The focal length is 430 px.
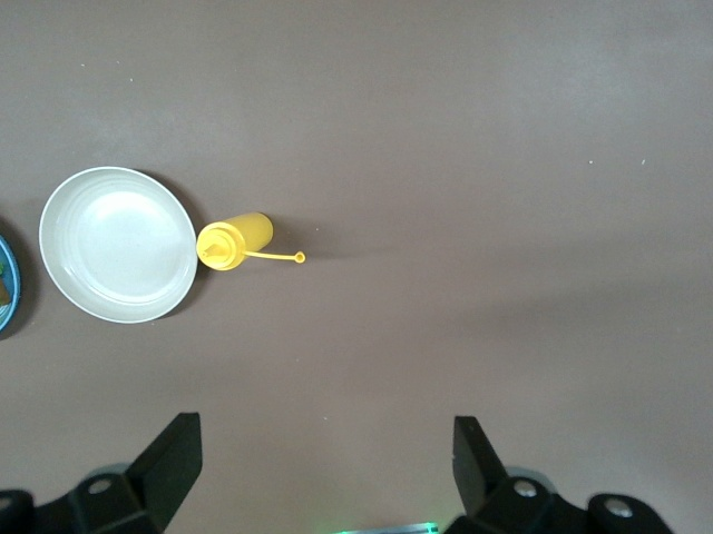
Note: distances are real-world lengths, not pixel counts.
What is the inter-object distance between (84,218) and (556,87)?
609 mm

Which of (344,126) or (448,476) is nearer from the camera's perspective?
(344,126)

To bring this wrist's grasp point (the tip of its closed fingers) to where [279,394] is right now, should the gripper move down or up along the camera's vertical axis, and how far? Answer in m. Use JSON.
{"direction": "down", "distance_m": 0.116}

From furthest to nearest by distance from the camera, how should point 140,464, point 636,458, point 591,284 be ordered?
point 636,458 → point 591,284 → point 140,464

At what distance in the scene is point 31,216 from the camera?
553 mm

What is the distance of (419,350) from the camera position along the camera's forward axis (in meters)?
0.587

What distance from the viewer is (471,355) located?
0.588 m

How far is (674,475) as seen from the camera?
627 mm

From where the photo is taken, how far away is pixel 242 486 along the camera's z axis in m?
0.638

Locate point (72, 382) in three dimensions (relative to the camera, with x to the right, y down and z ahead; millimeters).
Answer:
(-405, 160, 603)

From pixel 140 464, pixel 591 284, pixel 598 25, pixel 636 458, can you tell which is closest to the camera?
pixel 140 464

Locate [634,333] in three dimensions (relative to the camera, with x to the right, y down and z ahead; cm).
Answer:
(37.3, 8.7, 57.9)

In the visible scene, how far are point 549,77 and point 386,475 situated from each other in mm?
578

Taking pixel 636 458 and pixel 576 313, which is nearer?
pixel 576 313

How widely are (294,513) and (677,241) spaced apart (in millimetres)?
658

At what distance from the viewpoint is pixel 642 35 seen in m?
0.499

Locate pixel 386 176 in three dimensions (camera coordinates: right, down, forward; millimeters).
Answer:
(33, -115, 536)

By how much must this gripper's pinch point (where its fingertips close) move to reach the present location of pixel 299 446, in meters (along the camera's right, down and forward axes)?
(-0.076, 0.198, 0.458)

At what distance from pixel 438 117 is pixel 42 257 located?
1.783ft

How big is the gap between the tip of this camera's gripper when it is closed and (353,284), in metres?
0.404

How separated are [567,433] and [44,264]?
2.489 feet

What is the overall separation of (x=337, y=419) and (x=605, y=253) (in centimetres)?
42.6

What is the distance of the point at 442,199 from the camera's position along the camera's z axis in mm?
542

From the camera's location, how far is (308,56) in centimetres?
50.7

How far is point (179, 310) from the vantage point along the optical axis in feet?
1.898

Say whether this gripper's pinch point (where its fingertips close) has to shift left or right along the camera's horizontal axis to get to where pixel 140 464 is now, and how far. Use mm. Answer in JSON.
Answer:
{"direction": "left", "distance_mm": 49}

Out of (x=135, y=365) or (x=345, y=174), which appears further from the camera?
(x=135, y=365)
